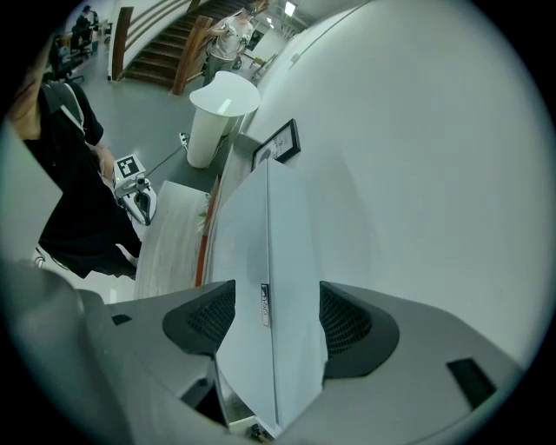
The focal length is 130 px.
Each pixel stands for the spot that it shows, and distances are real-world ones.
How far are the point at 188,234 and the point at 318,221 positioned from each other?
81.9 centimetres

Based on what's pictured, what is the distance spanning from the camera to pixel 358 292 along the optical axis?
60mm

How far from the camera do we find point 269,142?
42.3 cm

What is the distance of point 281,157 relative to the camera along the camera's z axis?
34.3 centimetres

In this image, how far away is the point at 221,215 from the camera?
315 mm

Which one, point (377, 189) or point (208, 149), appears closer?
point (377, 189)

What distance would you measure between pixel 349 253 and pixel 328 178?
0.433 feet

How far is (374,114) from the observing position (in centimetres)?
15.7

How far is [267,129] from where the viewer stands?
0.588 metres

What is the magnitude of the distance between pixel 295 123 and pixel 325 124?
13.4cm

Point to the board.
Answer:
(269, 253)

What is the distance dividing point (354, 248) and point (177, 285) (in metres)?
0.871

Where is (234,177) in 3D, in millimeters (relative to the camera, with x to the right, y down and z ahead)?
(-142, -139, 402)

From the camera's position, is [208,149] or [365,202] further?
[208,149]

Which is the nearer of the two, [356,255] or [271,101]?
[356,255]

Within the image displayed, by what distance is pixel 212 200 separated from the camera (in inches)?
21.53

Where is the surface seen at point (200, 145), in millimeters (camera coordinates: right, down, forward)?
(-752, -727, 1061)

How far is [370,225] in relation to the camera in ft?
0.478
